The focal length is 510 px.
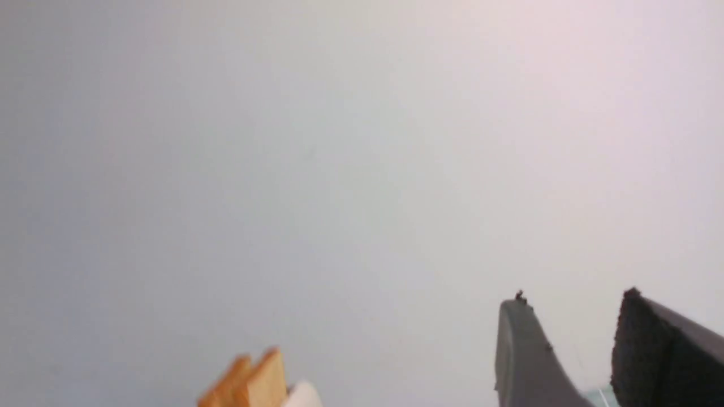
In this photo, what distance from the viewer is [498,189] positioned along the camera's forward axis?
2.337 feet

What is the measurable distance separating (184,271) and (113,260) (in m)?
0.101

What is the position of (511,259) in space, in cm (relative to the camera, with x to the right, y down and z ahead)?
(19.8, 6.6, 73.3)

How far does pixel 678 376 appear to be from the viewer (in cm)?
8.5

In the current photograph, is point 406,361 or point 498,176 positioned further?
point 406,361

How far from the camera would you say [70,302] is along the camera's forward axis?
29.38 inches

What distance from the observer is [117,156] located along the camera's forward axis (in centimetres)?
71.7

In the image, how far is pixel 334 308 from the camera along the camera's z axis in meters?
0.750

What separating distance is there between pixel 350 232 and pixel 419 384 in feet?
0.857

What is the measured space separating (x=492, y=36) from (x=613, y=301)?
409 millimetres

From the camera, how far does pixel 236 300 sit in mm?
743

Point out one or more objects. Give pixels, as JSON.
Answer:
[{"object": "toasted bread", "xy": [248, 381]}]

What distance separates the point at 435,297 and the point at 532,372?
0.673m

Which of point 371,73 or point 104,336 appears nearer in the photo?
point 371,73

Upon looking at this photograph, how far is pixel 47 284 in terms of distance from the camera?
29.20 inches

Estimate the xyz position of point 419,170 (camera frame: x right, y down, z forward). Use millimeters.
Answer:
(65, -58, 710)

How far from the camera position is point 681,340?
0.295 ft
